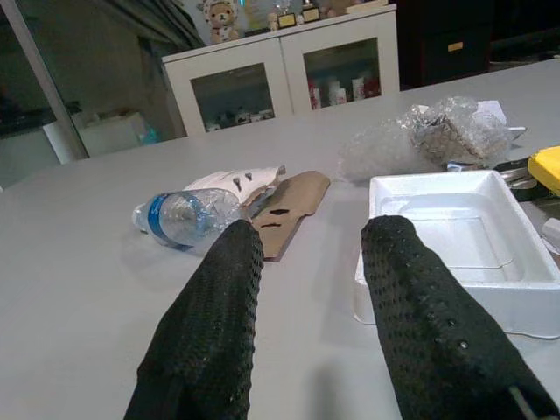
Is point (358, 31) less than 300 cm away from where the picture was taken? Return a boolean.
true
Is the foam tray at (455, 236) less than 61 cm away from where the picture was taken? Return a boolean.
true
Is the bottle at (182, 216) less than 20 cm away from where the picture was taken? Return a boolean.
false
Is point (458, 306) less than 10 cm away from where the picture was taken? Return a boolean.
true
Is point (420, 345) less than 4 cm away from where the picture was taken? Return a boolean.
false
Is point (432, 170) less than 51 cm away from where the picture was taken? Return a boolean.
true
